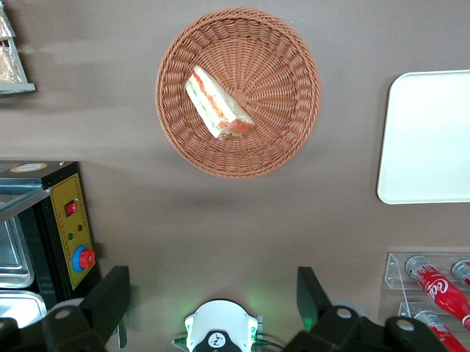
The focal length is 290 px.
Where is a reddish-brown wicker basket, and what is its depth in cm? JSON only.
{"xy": [255, 55], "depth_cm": 51.6}
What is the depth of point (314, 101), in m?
0.497
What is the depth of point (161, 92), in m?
0.502
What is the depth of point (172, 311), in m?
0.741
